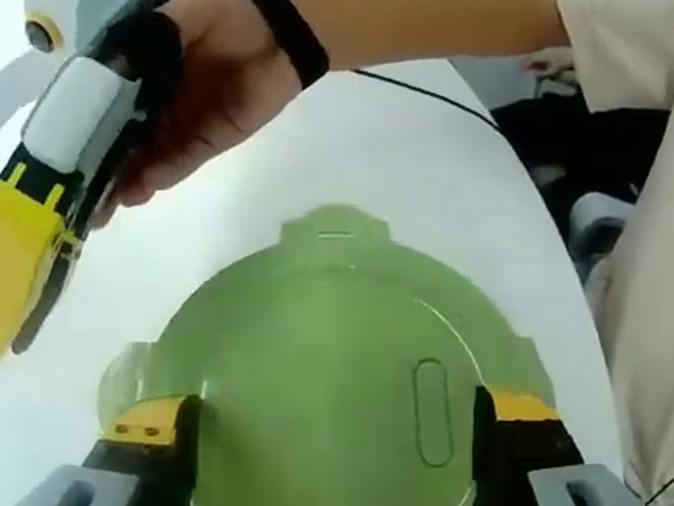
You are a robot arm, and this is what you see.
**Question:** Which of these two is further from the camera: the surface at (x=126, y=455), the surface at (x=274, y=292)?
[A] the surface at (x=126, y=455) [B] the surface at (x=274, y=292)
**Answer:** B

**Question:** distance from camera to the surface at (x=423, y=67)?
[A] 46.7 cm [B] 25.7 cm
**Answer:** A

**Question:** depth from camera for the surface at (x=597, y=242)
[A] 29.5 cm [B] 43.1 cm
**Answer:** B

